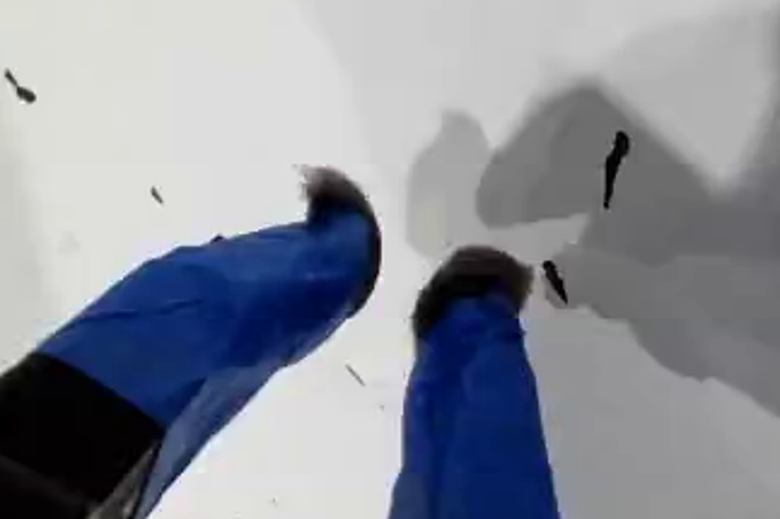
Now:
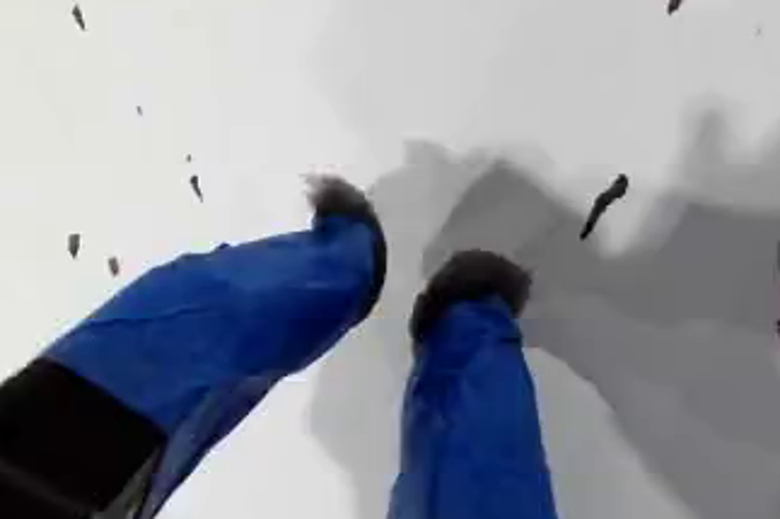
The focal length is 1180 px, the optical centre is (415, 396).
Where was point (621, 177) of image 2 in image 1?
[620, 135]
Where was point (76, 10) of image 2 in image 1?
[157, 183]
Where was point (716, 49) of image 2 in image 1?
out of view
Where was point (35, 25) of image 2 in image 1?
[131, 208]
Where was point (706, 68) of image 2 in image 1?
[660, 1]
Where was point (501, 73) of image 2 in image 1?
[489, 85]
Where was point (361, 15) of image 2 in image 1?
[364, 87]
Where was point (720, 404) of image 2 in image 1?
out of view
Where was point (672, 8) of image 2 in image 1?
out of view
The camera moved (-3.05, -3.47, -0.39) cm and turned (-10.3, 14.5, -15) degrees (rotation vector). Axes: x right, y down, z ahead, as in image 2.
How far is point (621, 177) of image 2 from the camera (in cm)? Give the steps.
In image 1: (620, 135)
Lens distortion: small
With the camera's turn undone = (620, 135) rotated by (10.3, -14.5, 15) degrees = (416, -64)
Shift in y = -64 − 177 = -241 px
Pixels from centre = -64 − 396 = -460 px
Depth = (focal length × move down − pixels from centre × move ahead) / shift = (1180 × (-3.47) − (-460) × (-0.39)) / (-241) = (-4094.6 − 179.4) / (-241) = -4274 / (-241) = 17.7 cm
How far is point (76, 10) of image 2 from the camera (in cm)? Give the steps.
In image 1: (157, 183)
Lens distortion: small
With the camera's turn undone = (157, 183) rotated by (10.3, -14.5, 15) degrees = (-98, -188)
Shift in y = -188 − 10 = -198 px
Pixels from centre = -188 − 396 = -584 px
Depth = (focal length × move down − pixels from centre × move ahead) / shift = (1180 × (-3.47) − (-584) × (-0.39)) / (-198) = (-4094.6 − 227.76) / (-198) = -4322.36 / (-198) = 21.8 cm
